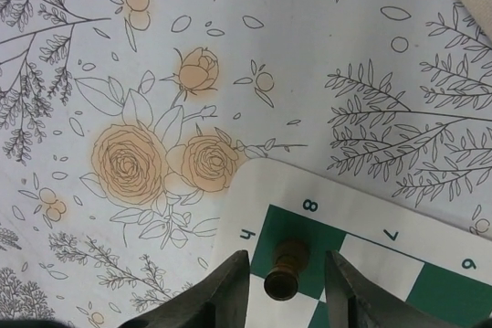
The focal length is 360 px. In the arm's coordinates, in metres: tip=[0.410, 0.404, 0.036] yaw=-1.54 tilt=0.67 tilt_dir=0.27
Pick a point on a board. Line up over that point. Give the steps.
Board: pixel (266, 188)
Where the gripper would land: (284, 261)
Gap right in the image ~ -0.011 m
Gap up in the image ~ 0.027 m
Image right, in the arm's axes = (cos(yaw), sin(yaw)) = (cos(-1.54), sin(-1.54)) = (0.031, -1.000)
Image up, in the arm's axes = (-sin(yaw), cos(yaw)) = (1.000, 0.031)
Move = gap right * image right + gap up * image up = -0.011 * (0.031, -1.000) + 0.027 * (1.000, 0.031) = (0.027, 0.012) m
Target = tip + move = (0.410, 0.404) + (0.027, 0.012) = (0.437, 0.416) m
Distance to move = sqrt(0.027**2 + 0.012**2) = 0.030 m
Lined up to begin with (within 0.02 m)? 0.030 >= 0.02, so no
